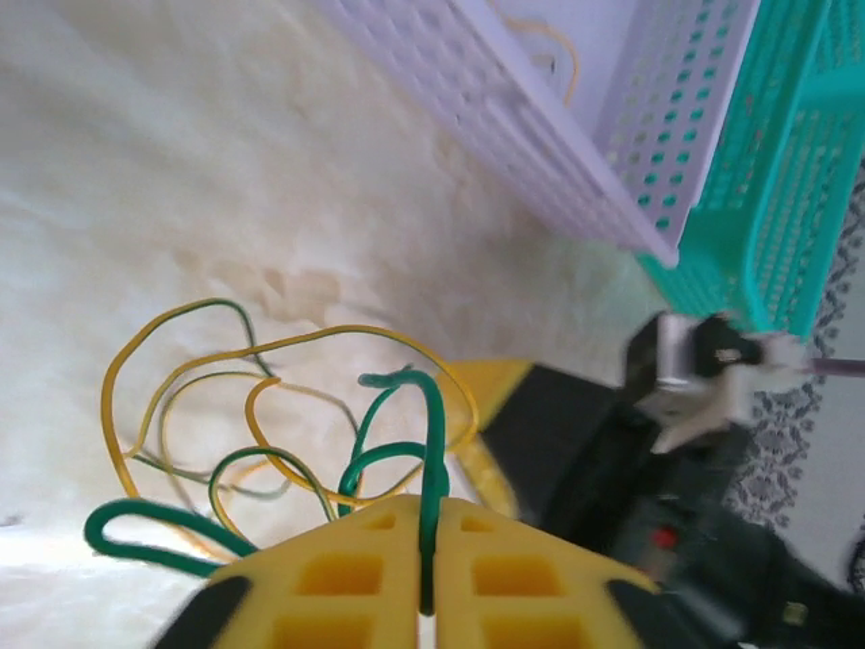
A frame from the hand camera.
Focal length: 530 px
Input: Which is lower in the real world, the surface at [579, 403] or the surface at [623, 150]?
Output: surface at [623, 150]
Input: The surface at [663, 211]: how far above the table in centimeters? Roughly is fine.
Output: 7
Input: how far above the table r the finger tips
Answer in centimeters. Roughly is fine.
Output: 14
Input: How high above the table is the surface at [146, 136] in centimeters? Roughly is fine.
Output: 0
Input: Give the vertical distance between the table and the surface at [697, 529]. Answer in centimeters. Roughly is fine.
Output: 16
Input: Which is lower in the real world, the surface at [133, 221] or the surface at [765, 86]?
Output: surface at [133, 221]
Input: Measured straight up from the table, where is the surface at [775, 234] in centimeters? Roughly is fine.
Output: 6
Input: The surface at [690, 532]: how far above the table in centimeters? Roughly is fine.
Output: 16
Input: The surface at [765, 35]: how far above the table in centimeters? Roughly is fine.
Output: 7
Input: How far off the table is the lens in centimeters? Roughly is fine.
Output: 20
